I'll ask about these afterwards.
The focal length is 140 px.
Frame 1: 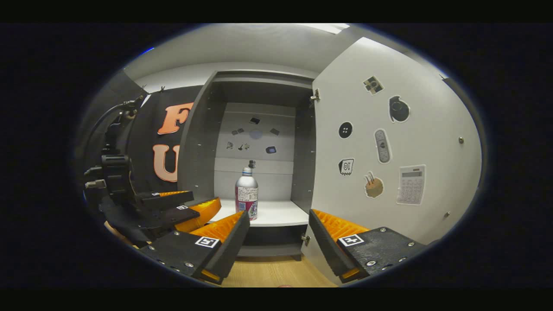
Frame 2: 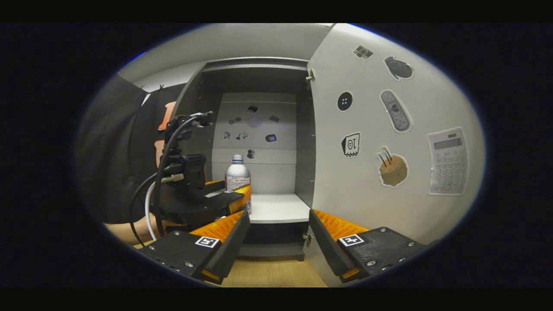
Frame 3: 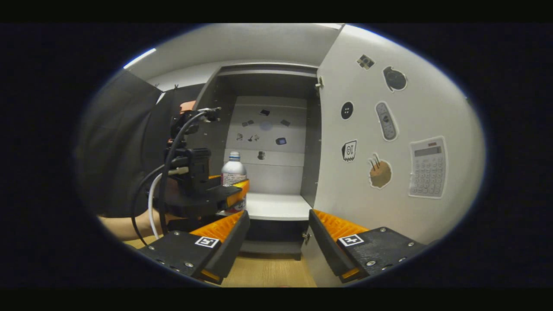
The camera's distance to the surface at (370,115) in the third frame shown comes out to 14.7 cm.
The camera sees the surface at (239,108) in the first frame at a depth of 68.0 cm.
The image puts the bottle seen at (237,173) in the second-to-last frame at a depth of 33.5 cm.
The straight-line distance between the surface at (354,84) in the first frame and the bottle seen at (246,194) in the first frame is 41.2 cm.
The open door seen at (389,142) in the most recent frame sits 11.3 cm from the camera.
